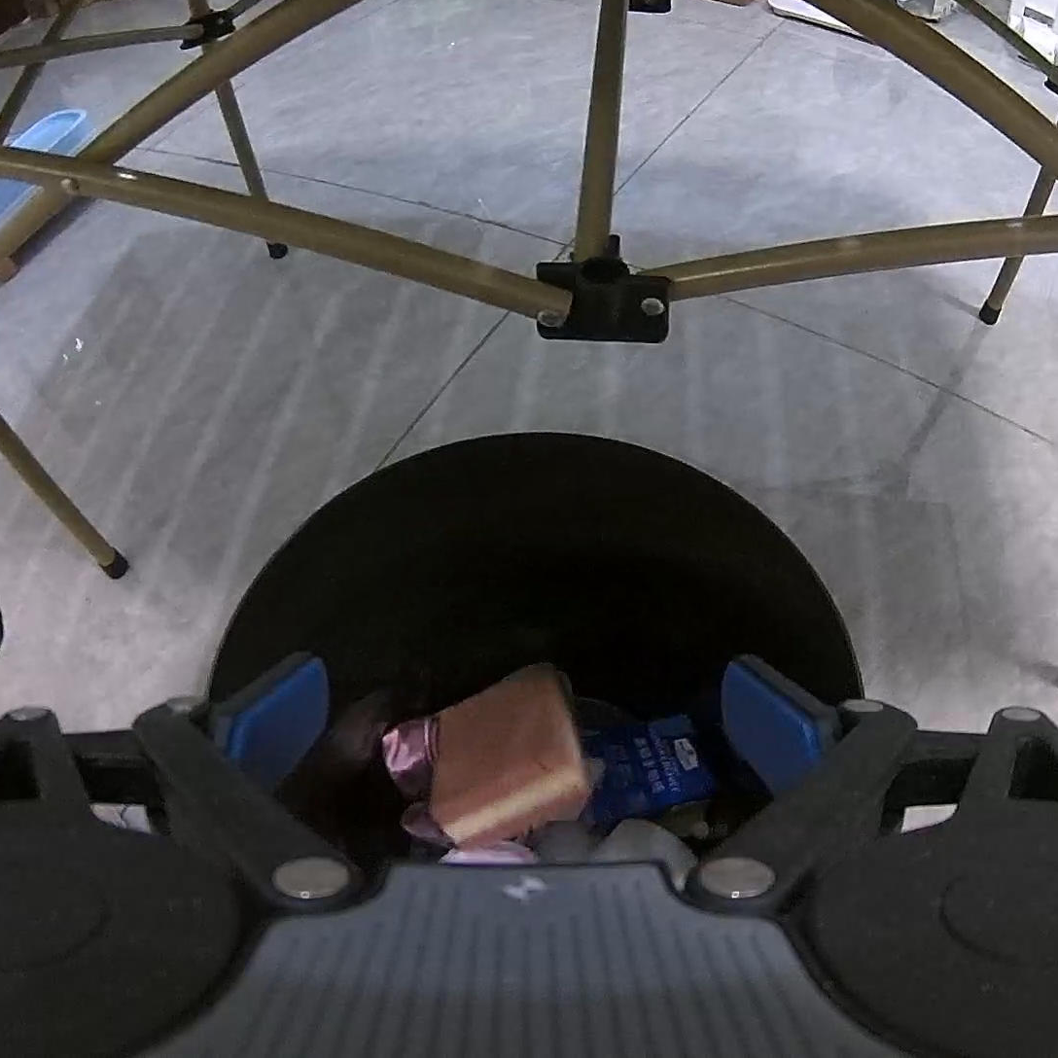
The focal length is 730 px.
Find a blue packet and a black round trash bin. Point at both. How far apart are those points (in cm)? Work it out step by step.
Blue packet: at (648, 772), depth ≈ 38.0 cm
Black round trash bin: at (526, 534), depth ≈ 32.0 cm
Difference across the image ≈ 15.3 cm
Depth difference = 38.0 - 32.0 = 6.0 cm
Distance = sqrt(difference across the image^2 + depth difference^2) = sqrt(15.3^2 + 6.0^2) = 16.4 cm
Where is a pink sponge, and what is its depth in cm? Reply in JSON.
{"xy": [511, 767], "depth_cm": 32.9}
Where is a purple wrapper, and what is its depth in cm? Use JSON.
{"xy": [409, 753], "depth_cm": 39.0}
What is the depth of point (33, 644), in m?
0.530
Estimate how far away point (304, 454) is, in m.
0.625
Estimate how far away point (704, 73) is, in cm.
102.6
